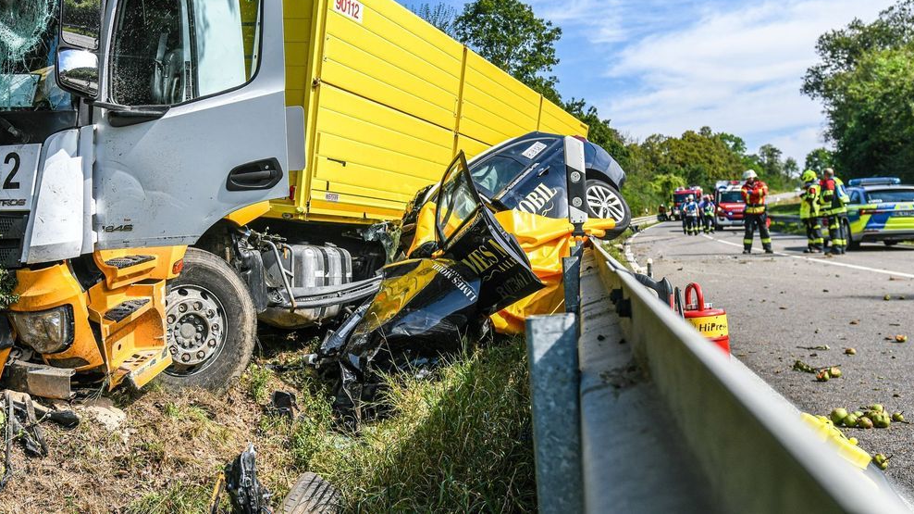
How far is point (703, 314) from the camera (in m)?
3.248
